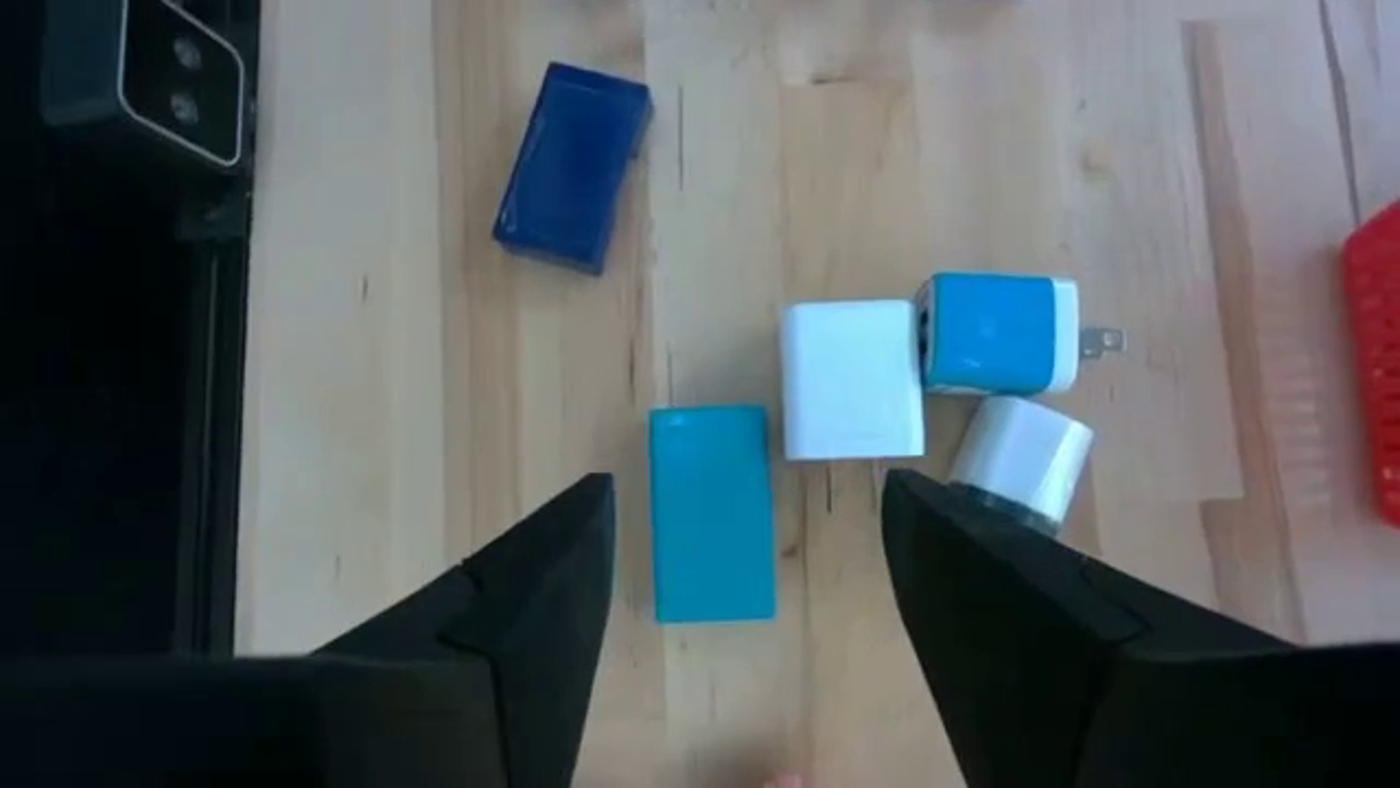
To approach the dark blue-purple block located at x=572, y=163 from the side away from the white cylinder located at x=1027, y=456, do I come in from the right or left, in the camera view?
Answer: left
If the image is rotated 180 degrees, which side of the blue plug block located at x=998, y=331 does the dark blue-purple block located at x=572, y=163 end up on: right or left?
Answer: right
